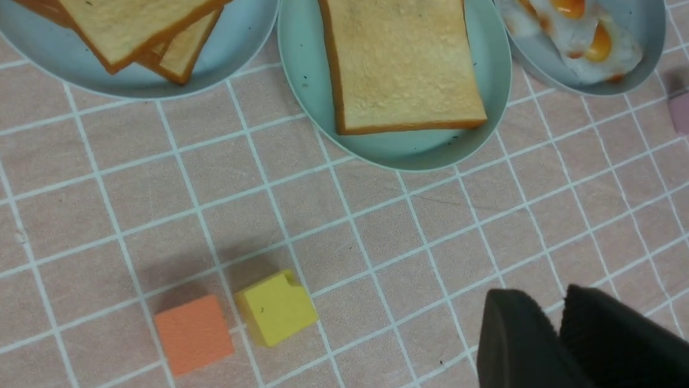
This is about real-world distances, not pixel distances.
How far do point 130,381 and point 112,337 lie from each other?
0.095 ft

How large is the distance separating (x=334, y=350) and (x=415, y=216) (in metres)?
0.124

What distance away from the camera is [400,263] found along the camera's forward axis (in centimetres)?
42.7

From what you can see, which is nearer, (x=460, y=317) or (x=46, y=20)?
(x=46, y=20)

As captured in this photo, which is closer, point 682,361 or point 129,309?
point 682,361

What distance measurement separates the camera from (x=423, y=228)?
0.443 metres

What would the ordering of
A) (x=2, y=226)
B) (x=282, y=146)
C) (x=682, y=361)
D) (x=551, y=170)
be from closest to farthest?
(x=682, y=361), (x=2, y=226), (x=282, y=146), (x=551, y=170)

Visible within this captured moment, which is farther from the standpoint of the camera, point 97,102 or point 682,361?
point 97,102

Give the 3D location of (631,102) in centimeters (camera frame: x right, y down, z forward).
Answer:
(29.3, -9.4, 57.3)

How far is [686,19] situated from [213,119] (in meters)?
0.564

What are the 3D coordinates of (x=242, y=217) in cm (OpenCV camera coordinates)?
(-7.2, 1.7, 38.9)

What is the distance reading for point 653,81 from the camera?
1.950ft

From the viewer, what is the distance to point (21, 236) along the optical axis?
0.335m

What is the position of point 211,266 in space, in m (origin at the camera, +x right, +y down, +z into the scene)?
(-0.090, 0.049, 0.373)

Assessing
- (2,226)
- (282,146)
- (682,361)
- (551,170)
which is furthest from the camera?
(551,170)

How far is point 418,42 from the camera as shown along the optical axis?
43.8 centimetres

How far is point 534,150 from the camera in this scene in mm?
508

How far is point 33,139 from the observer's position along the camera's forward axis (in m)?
0.351

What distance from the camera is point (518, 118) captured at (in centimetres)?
50.8

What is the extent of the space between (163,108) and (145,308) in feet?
0.453

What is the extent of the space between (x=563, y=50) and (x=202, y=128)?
343 mm

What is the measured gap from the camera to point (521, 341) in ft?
0.314

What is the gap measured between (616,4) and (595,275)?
286 millimetres
